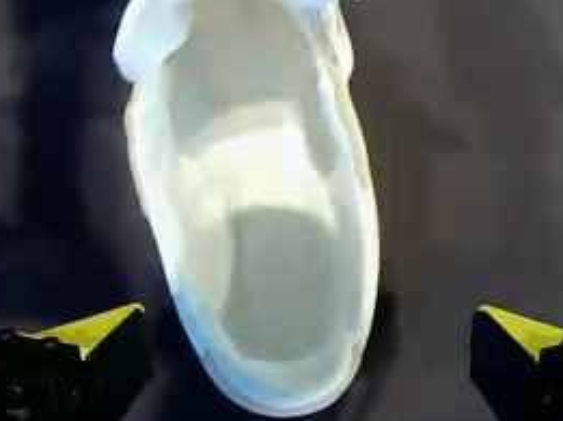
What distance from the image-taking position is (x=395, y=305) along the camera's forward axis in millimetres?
260

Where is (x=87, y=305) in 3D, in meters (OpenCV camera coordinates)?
(-0.118, 0.060, 0.257)

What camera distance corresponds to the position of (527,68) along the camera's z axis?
263 mm

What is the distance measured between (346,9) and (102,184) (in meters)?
0.185

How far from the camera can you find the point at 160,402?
0.257 m

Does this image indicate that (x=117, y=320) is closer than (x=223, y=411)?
Yes

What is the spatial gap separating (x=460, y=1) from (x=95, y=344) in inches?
11.39

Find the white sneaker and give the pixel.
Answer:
[251,201]

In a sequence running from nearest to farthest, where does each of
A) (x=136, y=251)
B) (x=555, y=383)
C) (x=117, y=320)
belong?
(x=555, y=383), (x=117, y=320), (x=136, y=251)

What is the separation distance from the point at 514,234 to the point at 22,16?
0.361 m

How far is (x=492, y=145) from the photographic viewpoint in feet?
0.861

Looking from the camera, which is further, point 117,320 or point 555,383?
point 117,320

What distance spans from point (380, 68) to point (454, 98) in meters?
0.051

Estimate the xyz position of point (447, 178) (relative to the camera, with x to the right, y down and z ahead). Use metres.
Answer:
(0.100, -0.018, 0.262)

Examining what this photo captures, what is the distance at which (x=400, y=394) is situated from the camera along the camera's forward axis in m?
0.260

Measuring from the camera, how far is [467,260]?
0.261 meters

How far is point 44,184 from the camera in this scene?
25.7cm

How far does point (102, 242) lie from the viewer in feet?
0.844
